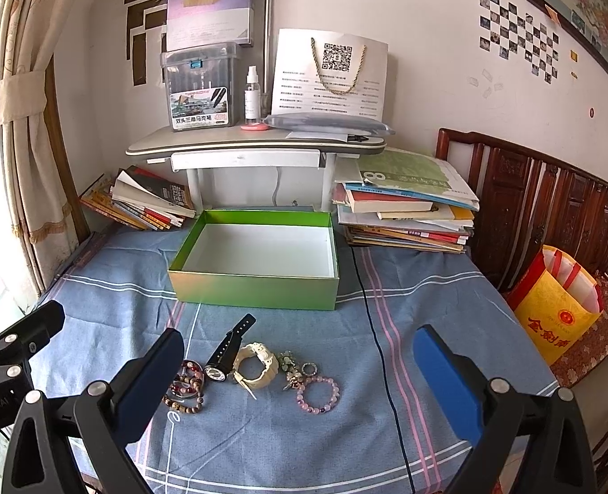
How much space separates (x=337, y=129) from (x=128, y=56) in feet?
1.972

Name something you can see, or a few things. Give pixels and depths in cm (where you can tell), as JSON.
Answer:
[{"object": "small raised desk", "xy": [254, 142], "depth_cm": 41.5}, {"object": "pink bead bracelet", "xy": [317, 395]}, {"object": "black cable", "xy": [382, 362]}, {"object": "yellow bag", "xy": [558, 303]}, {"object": "black watch", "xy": [225, 355], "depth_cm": 33.7}, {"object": "wooden bench", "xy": [549, 201]}]

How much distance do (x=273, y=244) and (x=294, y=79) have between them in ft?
1.175

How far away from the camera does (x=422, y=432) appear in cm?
27.2

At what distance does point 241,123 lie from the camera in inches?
20.54

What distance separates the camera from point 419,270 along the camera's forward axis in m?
0.530

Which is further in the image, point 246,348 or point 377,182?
point 377,182

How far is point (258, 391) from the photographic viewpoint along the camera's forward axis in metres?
0.329

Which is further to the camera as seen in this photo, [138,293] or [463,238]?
[463,238]

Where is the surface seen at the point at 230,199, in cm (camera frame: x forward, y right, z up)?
(77.0, -21.3, 13.9)

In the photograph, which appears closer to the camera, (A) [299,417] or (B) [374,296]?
(A) [299,417]

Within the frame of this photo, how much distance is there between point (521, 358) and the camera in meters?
0.348

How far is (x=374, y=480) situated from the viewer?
226 mm

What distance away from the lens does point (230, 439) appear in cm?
26.7

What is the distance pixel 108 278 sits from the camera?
18.93 inches

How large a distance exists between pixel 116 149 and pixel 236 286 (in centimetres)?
59.7

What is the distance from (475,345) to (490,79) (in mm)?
754

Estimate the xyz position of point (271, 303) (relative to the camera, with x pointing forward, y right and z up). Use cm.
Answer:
(44.3, -5.3, -9.2)
